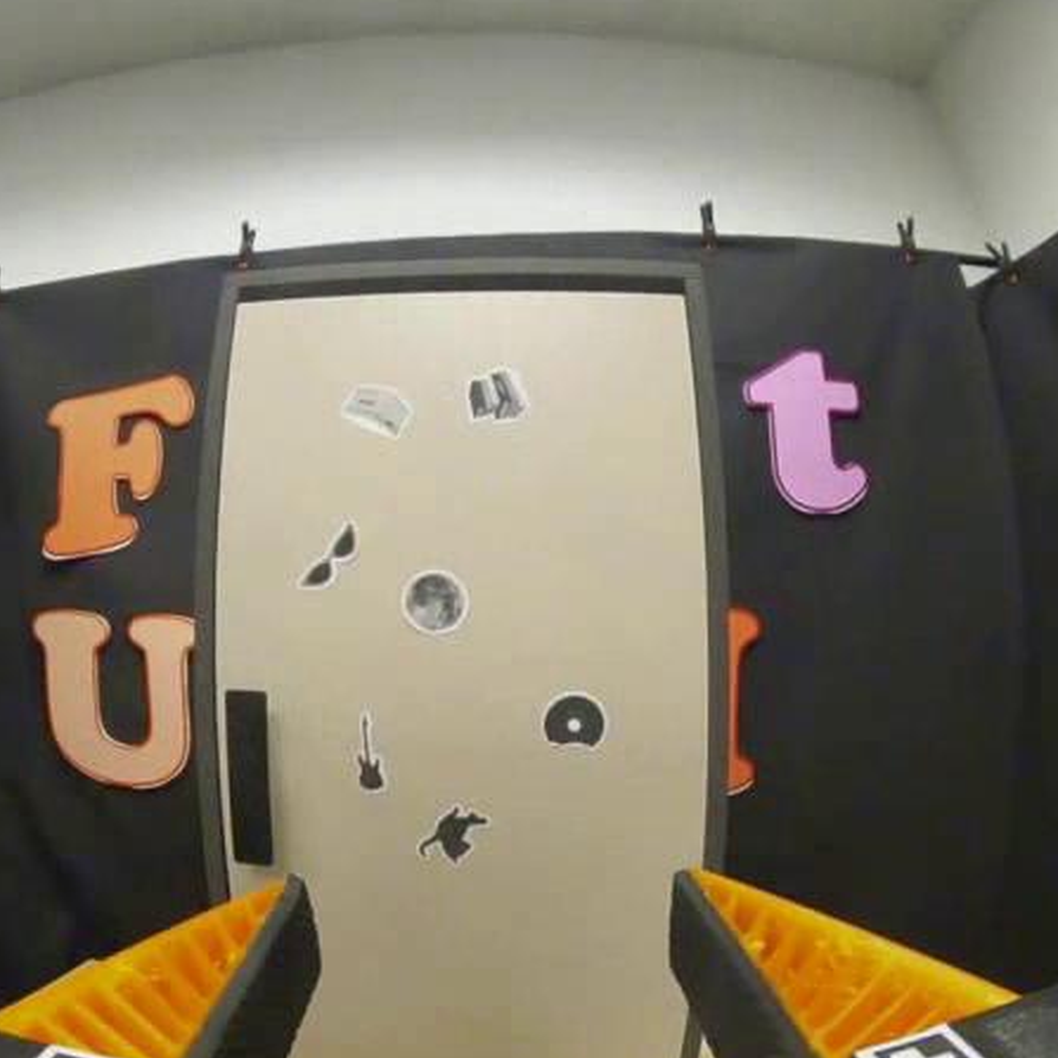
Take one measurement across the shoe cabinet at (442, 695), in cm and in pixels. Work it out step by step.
Actual size ≈ 34.5 cm
Edge pixels: (216, 695), (725, 695)
Size in pixels = 725 − 216 = 509 px
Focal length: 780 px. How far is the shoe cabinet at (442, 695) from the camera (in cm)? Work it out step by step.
Depth = focal length × actual size ÷ size in pixels = 780 × 34.5 ÷ 509 = 52.9 cm
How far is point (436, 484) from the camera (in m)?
0.529
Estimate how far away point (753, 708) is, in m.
1.067
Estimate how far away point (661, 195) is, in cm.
161.8
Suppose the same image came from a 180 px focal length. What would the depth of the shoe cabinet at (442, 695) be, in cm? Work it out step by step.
Depth = focal length × actual size ÷ size in pixels = 180 × 34.5 ÷ 509 = 12.2 cm
